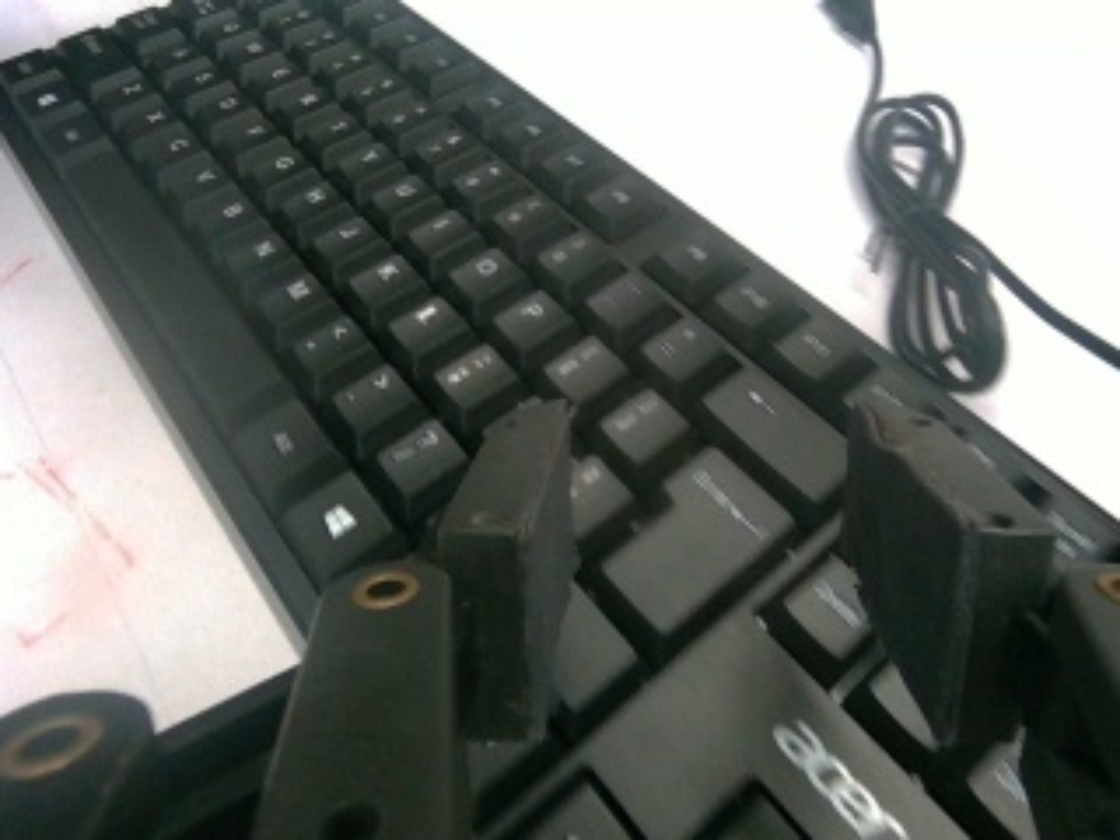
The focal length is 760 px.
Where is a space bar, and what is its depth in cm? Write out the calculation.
Position in the image: (225, 362)
Endpoints: (140, 307), (202, 266)
Size in the image = √((202 - 140)² + (307 - 266)²) = 74 px
Actual size ≈ 1.7 cm
Distance from the camera = focal length × actual size / size in the image = 760 × 1.7 / 74 = 17.5 cm
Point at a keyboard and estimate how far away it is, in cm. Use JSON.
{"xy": [383, 260], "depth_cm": 18.4}
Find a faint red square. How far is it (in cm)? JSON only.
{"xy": [29, 551], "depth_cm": 16.1}
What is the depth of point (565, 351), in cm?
16.4
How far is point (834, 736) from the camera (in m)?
0.123
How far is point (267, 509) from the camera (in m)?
0.149
